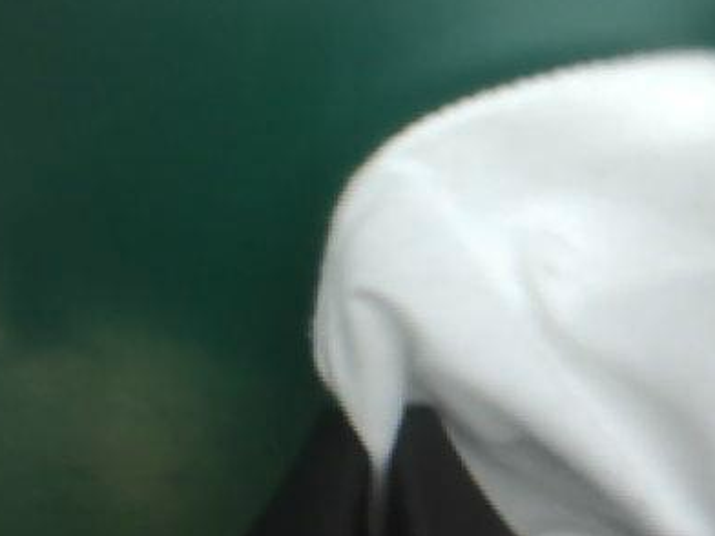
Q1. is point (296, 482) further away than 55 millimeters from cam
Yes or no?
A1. yes

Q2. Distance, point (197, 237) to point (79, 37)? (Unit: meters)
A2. Approximately 0.030 meters.

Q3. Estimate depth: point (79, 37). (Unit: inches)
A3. Estimated at 4.6 inches.

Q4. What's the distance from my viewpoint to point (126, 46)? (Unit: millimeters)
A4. The camera is 118 millimeters from point (126, 46).

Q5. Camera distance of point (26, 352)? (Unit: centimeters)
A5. Depth: 13.0 centimeters.

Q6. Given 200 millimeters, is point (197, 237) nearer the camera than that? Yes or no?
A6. yes

